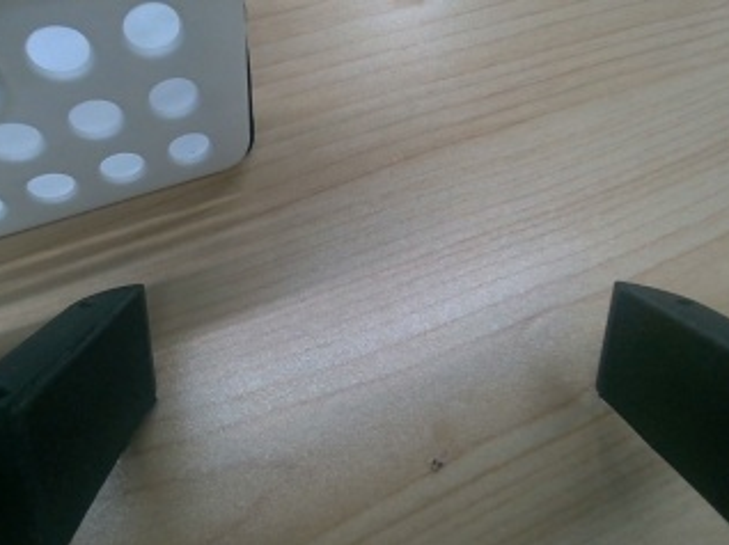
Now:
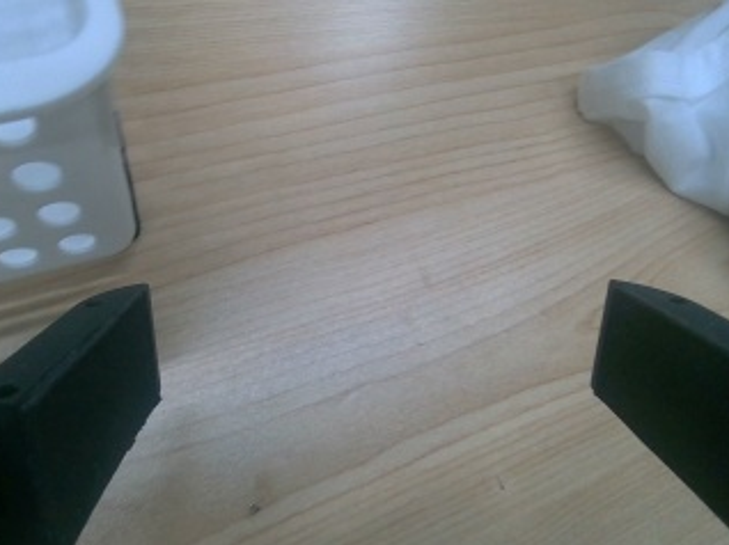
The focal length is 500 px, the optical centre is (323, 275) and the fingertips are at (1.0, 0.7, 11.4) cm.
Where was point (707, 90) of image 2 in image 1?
out of view
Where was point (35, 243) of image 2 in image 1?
[143, 147]
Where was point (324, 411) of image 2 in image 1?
[504, 342]
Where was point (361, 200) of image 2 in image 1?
[508, 96]
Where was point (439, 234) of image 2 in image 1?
[610, 130]
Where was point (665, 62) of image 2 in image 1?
out of view
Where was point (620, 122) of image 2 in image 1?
out of view
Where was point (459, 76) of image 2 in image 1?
out of view
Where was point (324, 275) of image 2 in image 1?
[478, 184]
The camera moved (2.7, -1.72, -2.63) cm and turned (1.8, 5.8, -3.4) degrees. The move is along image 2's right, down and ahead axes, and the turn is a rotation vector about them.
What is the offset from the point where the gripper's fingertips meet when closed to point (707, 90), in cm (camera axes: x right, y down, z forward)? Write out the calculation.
Same point in image 1: out of view, so can't triangulate
Estimated depth ≈ 18.3 cm
Right of the camera ≈ 14.2 cm
Down from the camera ≈ -6.9 cm
Offset = (right, down, depth) - fingertips = (14.2, -6.9, 18.3) - (1.0, 0.7, 11.4) = (13.2, -7.6, 6.9) cm
If I closed now, would that point be between the fingertips? no
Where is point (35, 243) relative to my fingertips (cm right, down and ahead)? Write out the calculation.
Same point in image 1: (143, 147)
Lens distortion: small
Corrected for the turn = (143, 147) rotated by (-1.8, -5.8, 3.4) degrees = (93, 146)
Parallax in y = 146 - 243 = -97 px
Pixels from centre = 146 - 275 = -129 px
Depth = (focal length · move down - pixels from centre · move ahead) / parallax = (500 · (-1.72) - (-129) · (-2.63)) / (-97) = (-860 - 339.27) / (-97) = -1199.27 / (-97) = 12.4 cm
Right of the camera = (x - centre x) · depth / focal length = (35 - 323) · 12.4 / 500 = -7.1 cm
Down from the camera = (y - centre y) · depth / focal length = (243 - 275) · 12.4 / 500 = -0.8 cm
Offset = (right, down, depth) - fingertips = (-7.1, -0.8, 12.4) - (1.0, 0.7, 11.4) = (-8.1, -1.5, 1.0) cm
If I closed now, would that point be between the fingertips? no
